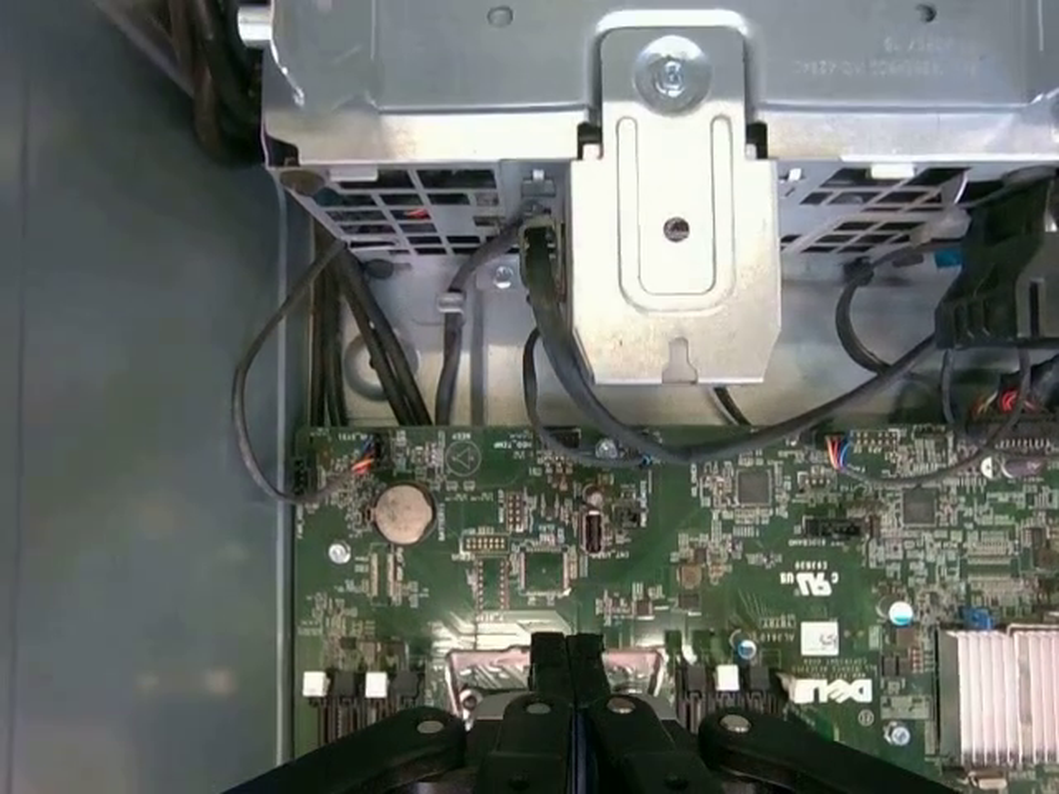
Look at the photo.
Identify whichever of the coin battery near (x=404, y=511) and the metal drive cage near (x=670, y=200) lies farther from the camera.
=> The coin battery.
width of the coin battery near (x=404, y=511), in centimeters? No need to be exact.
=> 2 cm.
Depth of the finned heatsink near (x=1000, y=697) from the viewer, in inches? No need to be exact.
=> 9 in.
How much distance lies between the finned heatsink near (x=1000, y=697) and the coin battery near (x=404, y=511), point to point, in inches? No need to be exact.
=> 8 in.
